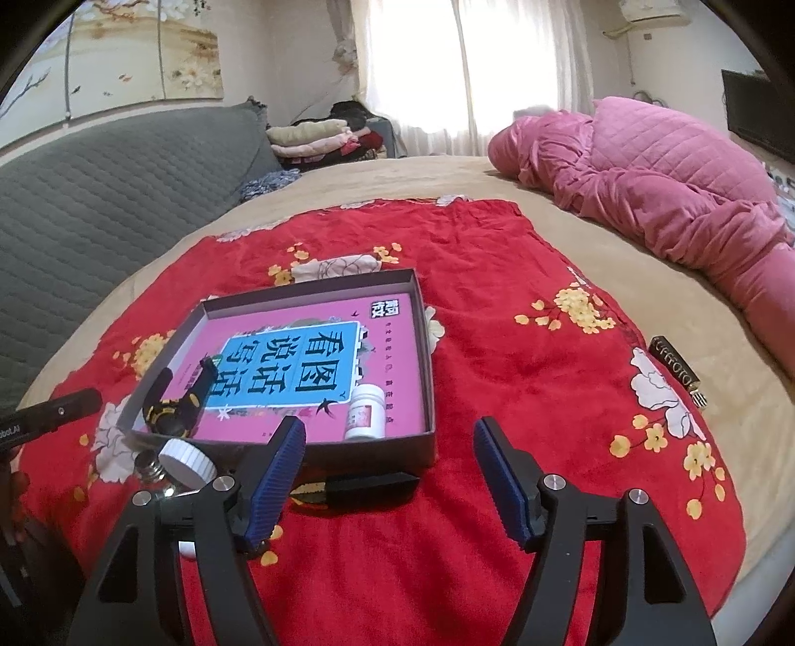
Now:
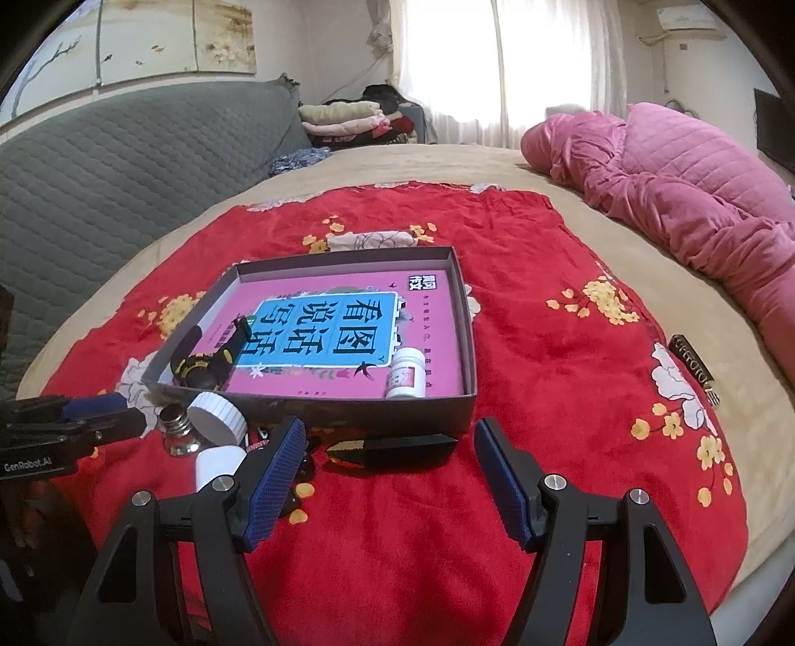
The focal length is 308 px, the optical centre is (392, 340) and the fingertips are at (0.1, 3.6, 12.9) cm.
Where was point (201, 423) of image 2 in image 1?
[173, 469]
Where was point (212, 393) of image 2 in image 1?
[179, 440]
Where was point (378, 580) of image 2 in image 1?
[348, 619]
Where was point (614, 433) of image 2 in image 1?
[592, 453]
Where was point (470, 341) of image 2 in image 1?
[429, 373]
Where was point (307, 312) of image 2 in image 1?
[271, 348]
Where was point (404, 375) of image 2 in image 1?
[360, 415]
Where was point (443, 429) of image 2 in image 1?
[405, 467]
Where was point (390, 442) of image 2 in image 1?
[352, 483]
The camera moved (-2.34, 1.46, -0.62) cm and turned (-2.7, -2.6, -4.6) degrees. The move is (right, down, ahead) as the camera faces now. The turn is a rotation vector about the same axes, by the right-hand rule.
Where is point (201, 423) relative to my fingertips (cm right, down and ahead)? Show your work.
In image 1: (173, 469)
Lens distortion: too large to triangulate
Estimated depth ≈ 20.2 cm
Right of the camera ≈ -15.0 cm
Down from the camera ≈ 6.5 cm
Offset = (right, down, depth) - fingertips = (-15.0, 6.5, 20.2) - (0.1, 3.6, 12.9) = (-15.1, 2.9, 7.3) cm
Between the fingers? no
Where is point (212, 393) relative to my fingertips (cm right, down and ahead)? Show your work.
In image 1: (179, 440)
Lens distortion: too large to triangulate
Estimated depth ≈ 20.3 cm
Right of the camera ≈ -13.7 cm
Down from the camera ≈ 4.0 cm
Offset = (right, down, depth) - fingertips = (-13.7, 4.0, 20.3) - (0.1, 3.6, 12.9) = (-13.8, 0.4, 7.4) cm
Between the fingers? no
